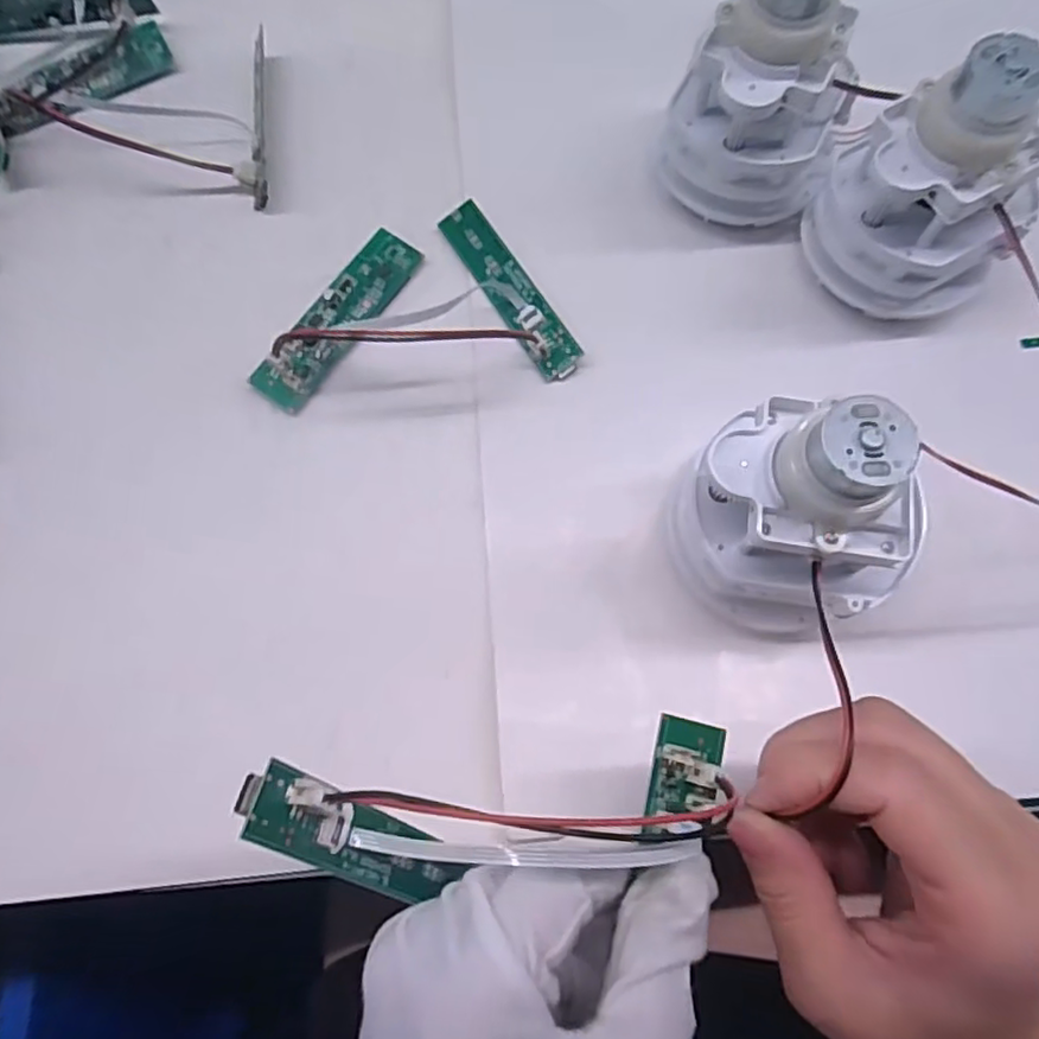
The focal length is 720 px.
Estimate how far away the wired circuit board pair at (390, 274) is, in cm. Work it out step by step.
Edges: (249, 383), (577, 343)
Actual span ≈ 12.7 cm
Apparent span = √((577 - 249)² + (383 - 343)²) = 330 px
Depth = focal length × actual span / apparent span = 720 × 12.7 / 330 = 27.7 cm
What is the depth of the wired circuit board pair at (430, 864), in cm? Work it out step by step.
Edges: (239, 835), (729, 781)
Actual span ≈ 12.7 cm
Apparent span = √((729 - 239)² + (835 - 781)²) = 493 px
Depth = focal length × actual span / apparent span = 720 × 12.7 / 493 = 18.5 cm
